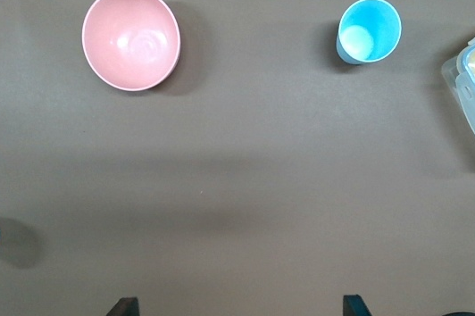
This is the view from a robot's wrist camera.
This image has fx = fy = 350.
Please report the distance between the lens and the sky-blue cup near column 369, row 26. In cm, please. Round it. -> 49 cm
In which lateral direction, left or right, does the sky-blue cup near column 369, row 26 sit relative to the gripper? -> right
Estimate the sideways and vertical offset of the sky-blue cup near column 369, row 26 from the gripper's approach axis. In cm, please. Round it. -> right 16 cm / up 23 cm
